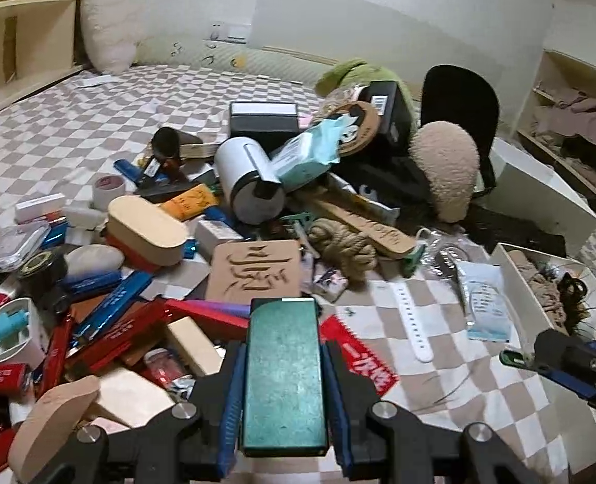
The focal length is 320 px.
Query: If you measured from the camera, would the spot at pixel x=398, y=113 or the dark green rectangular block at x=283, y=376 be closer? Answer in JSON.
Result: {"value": "dark green rectangular block at x=283, y=376"}
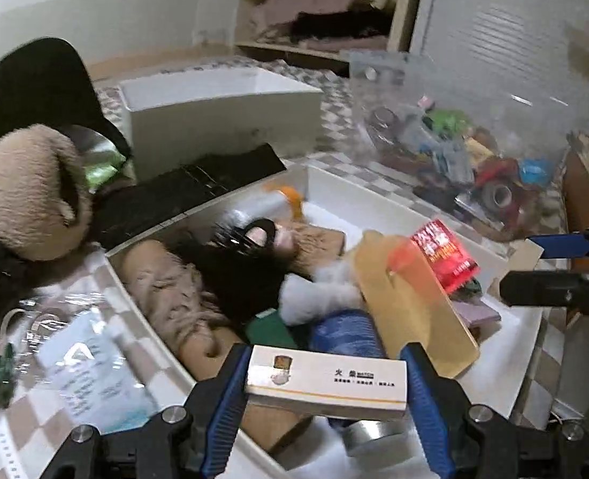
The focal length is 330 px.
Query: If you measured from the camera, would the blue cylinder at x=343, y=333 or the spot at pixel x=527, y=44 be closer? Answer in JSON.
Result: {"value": "blue cylinder at x=343, y=333"}
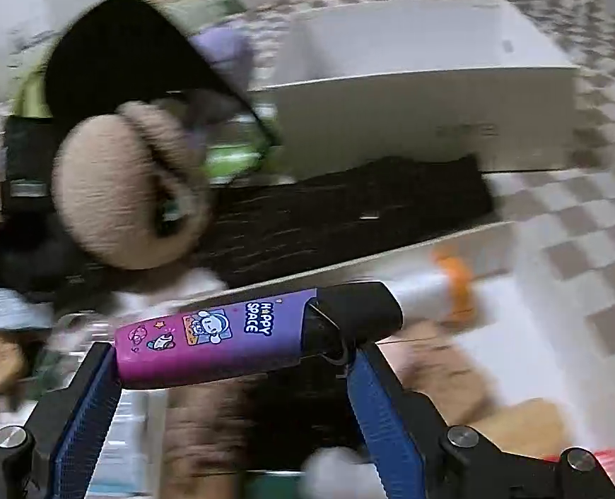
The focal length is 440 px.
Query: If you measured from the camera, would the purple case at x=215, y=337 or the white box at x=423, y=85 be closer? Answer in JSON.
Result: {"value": "purple case"}
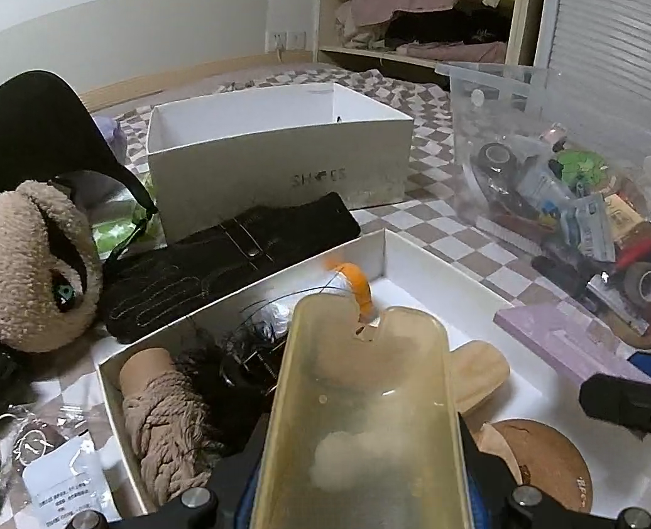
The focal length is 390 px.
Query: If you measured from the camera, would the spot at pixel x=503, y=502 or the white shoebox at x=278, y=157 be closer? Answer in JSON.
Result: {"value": "spot at pixel x=503, y=502"}
